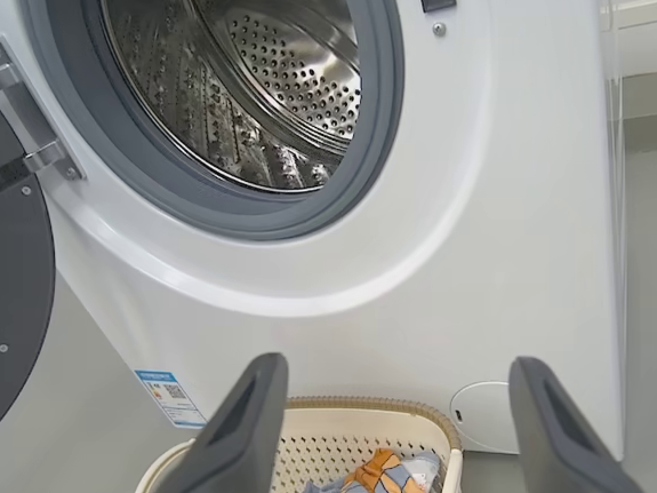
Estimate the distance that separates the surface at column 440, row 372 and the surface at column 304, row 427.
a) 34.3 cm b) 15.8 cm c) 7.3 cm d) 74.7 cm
b
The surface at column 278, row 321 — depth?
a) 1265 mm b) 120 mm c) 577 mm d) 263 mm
c
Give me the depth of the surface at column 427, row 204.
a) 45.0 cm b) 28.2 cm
a
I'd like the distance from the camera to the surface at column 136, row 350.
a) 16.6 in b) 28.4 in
b
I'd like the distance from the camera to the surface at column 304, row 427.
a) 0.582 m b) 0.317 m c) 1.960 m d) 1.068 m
a
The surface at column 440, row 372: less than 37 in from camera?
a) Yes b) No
a
